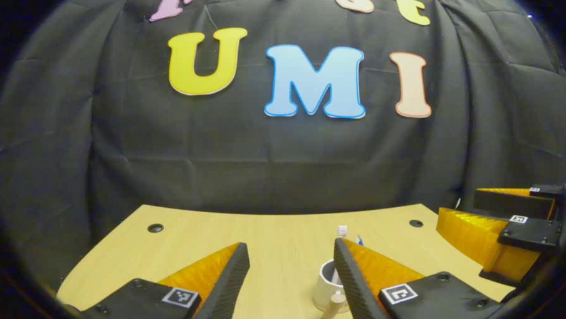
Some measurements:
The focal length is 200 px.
Is pixel (447, 162) or the light wooden desk at (283, 234) the nearer one? Answer in a sentence.
Of pixel (447, 162) and the light wooden desk at (283, 234), the lower depth value goes to the light wooden desk at (283, 234).

What's the 3D distance the light wooden desk at (283, 234) to pixel (447, 162)? In cm, please. No need to be exact. Answer in a sentence.
The straight-line distance between the light wooden desk at (283, 234) and pixel (447, 162) is 81 cm.

Looking at this photo, what's the depth of pixel (204, 275)? In cm, please. No need to be exact. Tell me briefly.
From the lens, pixel (204, 275) is about 9 cm away.

If I drew a straight line from pixel (430, 150) to pixel (204, 275), how long would it be? In cm, please. No need to be exact. Tell me briefly.
Between pixel (430, 150) and pixel (204, 275), the distance is 90 cm.

Give the depth of pixel (418, 80) relative to the camera. In cm, please. No need to be exact. Tell me briefly.
The distance from the camera to pixel (418, 80) is 59 cm.

Say whether pixel (249, 102) sits closer to the lens than pixel (205, 274) does. Yes or no?
No.

How far off is pixel (430, 150) from whoever took this picture? In cm, please. No need to be exact. Tell me briefly.
Pixel (430, 150) lies at roughly 68 cm from the camera.

Estimate depth: pixel (335, 92). In cm, please. No need to be exact. Tell me briefly.
The depth of pixel (335, 92) is 61 cm.

